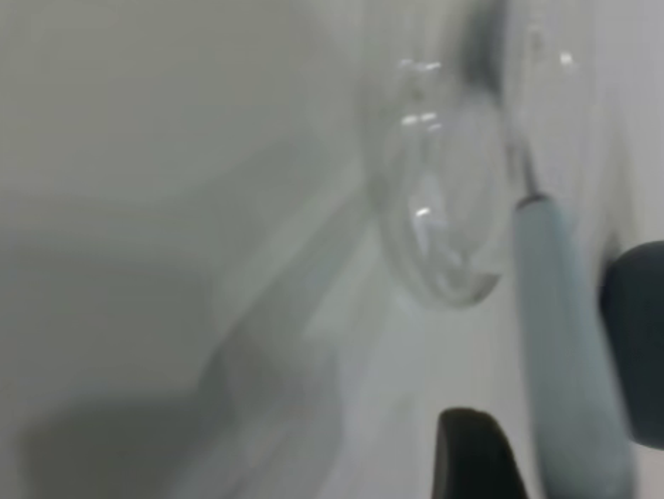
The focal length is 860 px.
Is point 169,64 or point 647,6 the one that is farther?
point 647,6

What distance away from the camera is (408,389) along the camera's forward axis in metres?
0.190

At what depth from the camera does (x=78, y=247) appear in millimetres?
99

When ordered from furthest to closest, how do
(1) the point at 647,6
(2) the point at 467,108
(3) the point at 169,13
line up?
(1) the point at 647,6
(2) the point at 467,108
(3) the point at 169,13

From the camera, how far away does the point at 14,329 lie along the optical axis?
9.1cm

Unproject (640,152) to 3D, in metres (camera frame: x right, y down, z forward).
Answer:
(0.158, -0.050, 0.458)

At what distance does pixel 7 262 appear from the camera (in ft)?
0.295

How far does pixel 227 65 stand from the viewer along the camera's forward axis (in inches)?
4.83

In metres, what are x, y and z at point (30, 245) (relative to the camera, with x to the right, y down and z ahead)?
(-0.032, 0.000, 0.093)

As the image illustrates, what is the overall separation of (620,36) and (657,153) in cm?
14.5

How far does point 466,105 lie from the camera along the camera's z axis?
21.2 centimetres

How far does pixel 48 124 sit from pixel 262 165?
1.71 inches

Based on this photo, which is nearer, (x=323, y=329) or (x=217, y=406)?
(x=217, y=406)

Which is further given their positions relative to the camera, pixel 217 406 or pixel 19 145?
pixel 217 406

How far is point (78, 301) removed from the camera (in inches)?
3.91

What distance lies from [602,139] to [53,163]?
1.010 feet

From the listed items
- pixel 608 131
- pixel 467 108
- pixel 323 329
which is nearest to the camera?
pixel 323 329

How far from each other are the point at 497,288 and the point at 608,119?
0.530ft

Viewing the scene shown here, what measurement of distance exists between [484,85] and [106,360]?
0.481ft

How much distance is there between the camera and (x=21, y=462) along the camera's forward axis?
3.68 inches

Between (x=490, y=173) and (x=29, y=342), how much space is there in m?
0.161

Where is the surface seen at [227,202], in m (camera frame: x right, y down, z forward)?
(-0.015, -0.007, 0.125)

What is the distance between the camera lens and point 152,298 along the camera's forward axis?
0.365ft
